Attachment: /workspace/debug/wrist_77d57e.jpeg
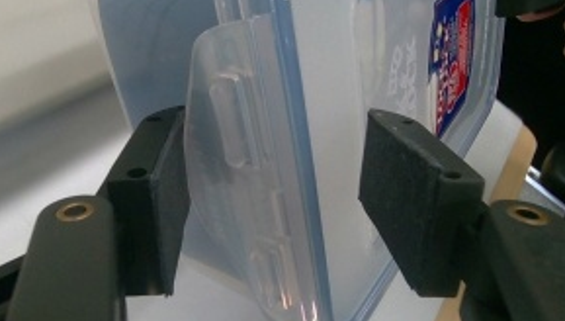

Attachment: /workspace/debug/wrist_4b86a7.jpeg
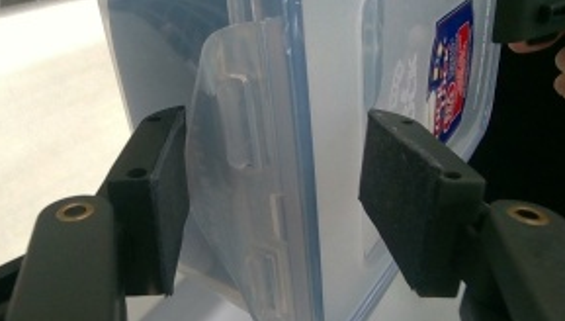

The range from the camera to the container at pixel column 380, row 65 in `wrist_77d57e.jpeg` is 155 millimeters.
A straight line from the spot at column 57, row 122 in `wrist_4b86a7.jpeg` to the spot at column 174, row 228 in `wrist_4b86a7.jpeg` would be 410 millimeters long.
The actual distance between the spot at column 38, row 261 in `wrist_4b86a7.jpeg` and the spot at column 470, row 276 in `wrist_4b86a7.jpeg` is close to 76 millimeters.
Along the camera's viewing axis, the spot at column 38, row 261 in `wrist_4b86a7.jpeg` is 61 millimeters out.
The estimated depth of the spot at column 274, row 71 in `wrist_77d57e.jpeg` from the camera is 96 millimeters.
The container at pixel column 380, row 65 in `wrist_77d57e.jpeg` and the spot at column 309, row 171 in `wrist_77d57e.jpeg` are 65 millimeters apart.
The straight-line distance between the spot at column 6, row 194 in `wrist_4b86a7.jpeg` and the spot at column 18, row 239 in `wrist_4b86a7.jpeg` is 50 millimeters.
